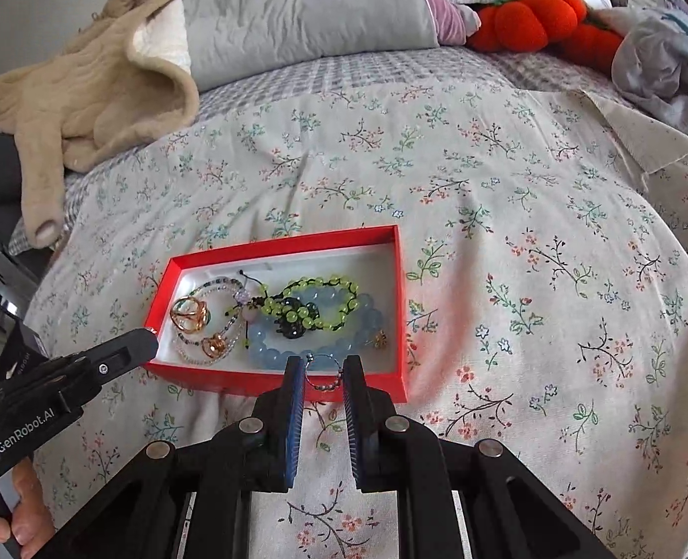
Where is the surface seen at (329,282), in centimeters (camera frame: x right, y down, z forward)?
(-0.9, 0.2, 18.8)

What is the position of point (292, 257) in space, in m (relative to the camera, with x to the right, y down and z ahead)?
(-0.035, -0.015, 0.204)

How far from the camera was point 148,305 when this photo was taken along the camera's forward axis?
0.272 meters

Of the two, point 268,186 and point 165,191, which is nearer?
point 268,186

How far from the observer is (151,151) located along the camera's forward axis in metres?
0.436

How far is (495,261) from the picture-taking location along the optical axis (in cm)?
21.6

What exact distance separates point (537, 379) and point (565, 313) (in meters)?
0.056

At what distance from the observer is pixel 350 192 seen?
11.61 inches

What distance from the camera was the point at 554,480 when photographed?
12.2 cm

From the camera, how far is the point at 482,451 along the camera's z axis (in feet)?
0.206

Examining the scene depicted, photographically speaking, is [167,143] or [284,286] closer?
[284,286]

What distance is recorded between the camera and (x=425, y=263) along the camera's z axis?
0.762 ft

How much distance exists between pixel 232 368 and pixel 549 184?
327 mm

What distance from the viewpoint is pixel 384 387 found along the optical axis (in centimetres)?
14.1

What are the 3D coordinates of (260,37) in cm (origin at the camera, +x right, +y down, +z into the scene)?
(-17.7, -55.2, 51.6)

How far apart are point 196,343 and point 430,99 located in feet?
1.290

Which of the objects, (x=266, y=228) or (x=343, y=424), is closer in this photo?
(x=343, y=424)

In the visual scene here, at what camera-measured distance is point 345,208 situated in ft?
0.922

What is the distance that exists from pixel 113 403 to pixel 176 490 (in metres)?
0.244

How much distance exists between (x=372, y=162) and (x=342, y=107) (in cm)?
11.0

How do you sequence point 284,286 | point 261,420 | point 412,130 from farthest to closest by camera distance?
point 412,130 > point 284,286 > point 261,420

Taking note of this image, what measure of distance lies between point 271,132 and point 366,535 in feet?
1.502

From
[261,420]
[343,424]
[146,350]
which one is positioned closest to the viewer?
[261,420]
